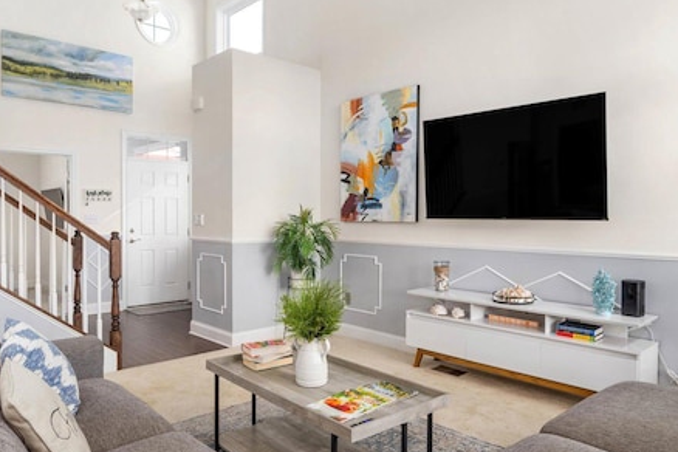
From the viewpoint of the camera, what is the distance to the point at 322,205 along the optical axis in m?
5.23

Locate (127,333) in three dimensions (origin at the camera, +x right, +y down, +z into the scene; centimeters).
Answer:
(-212, 108, 502)

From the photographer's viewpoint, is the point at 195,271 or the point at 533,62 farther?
the point at 195,271

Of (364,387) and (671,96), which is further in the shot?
(671,96)

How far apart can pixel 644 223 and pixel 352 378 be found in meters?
2.14

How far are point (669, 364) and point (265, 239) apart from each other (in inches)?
131

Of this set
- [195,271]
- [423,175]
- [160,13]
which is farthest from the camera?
[160,13]

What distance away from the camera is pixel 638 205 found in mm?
3174

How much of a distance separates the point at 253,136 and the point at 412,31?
5.67ft

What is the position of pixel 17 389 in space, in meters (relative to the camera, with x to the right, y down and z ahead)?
(-0.78, 0.40, 1.22)

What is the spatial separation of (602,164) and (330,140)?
2649mm

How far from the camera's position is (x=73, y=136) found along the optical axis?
593cm

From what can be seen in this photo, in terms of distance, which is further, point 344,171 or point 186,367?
point 344,171

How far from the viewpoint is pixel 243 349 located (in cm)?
251

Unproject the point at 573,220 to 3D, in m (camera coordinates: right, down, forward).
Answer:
(1.58, -0.04, 3.41)

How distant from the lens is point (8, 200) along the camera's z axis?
12.5 ft

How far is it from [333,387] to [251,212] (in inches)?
112

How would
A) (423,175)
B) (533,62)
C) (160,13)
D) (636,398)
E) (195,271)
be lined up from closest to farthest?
(636,398)
(533,62)
(423,175)
(195,271)
(160,13)

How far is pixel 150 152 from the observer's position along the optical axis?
21.8 ft

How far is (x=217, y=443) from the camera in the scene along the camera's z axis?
2.54 meters

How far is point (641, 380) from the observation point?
2.93 metres

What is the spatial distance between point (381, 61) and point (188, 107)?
333 centimetres

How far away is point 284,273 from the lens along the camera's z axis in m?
5.05
